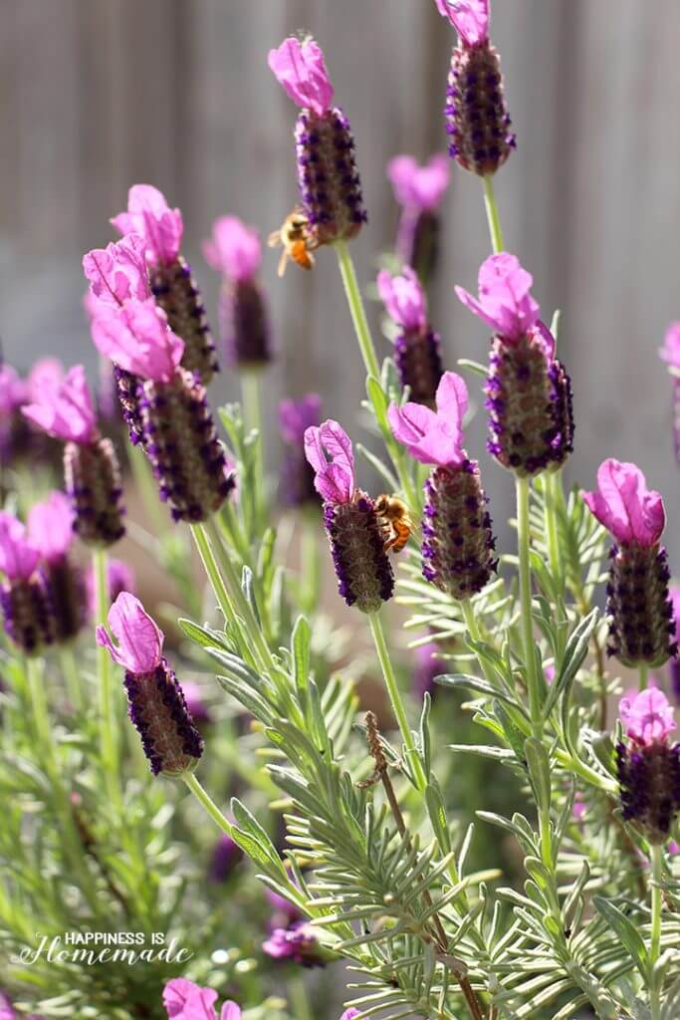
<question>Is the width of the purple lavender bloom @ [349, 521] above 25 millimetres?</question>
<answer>No</answer>
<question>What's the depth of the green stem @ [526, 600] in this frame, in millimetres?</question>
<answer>409 millimetres</answer>
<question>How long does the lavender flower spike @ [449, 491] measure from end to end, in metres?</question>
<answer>0.047 metres</answer>
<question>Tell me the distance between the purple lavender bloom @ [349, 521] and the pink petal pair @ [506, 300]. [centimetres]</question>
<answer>5.9 centimetres</answer>
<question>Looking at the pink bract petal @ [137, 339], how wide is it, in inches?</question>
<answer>0.5 inches</answer>
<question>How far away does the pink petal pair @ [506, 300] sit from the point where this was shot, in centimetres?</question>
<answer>39.2 centimetres</answer>
